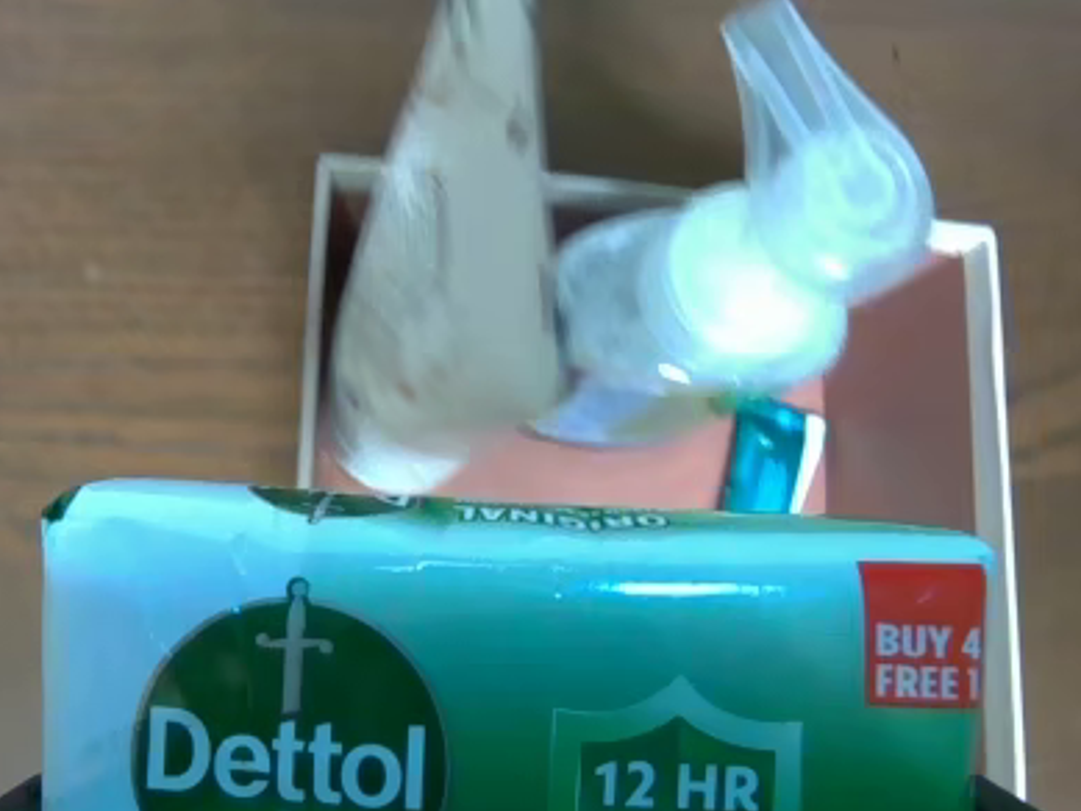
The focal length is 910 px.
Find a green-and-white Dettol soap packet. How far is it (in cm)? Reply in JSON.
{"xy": [484, 748], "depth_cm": 7.6}
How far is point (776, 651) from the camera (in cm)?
7.7
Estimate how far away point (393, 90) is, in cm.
32.5
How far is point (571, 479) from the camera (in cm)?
31.9
